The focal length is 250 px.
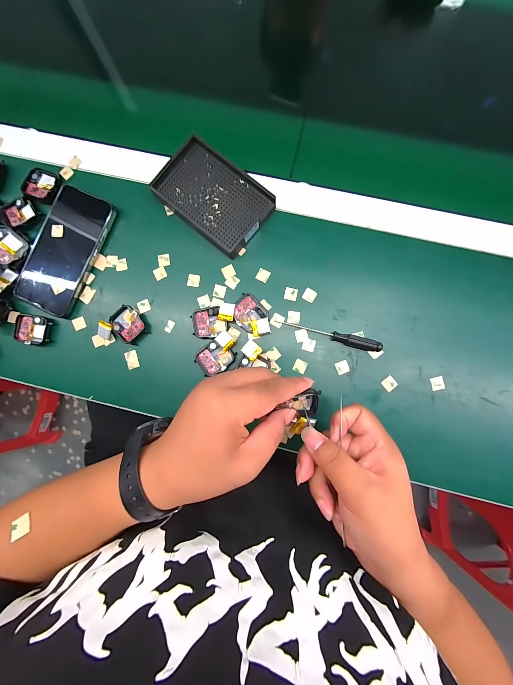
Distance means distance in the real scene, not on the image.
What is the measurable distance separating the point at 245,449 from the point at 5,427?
1.357 metres

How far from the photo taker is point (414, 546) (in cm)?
19.7

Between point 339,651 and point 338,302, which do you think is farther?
point 338,302

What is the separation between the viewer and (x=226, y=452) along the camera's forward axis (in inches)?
7.10

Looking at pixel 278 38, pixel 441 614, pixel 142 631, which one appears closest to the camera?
pixel 142 631

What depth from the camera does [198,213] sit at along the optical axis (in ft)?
1.054

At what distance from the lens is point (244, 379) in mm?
202

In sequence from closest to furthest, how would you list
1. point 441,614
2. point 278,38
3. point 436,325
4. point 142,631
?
point 142,631 → point 441,614 → point 436,325 → point 278,38

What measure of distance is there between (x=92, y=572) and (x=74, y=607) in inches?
0.99

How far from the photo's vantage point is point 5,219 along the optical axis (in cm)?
33.8

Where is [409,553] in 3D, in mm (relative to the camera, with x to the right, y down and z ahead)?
(116, 159, 190)

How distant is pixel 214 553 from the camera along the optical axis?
203mm

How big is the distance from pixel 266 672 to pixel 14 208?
533 millimetres

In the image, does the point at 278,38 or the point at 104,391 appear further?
the point at 278,38

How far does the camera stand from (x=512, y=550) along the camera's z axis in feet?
2.176

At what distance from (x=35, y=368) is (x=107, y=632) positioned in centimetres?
31.6

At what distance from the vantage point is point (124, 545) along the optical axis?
0.203 meters

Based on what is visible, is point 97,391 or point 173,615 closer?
point 173,615

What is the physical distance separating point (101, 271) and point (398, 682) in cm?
46.8

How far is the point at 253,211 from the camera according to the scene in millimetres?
320

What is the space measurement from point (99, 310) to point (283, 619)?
364mm

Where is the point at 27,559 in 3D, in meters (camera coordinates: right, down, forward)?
(-0.180, 0.171, 0.199)

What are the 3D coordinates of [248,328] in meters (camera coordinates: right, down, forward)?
(-0.010, -0.017, 0.322)
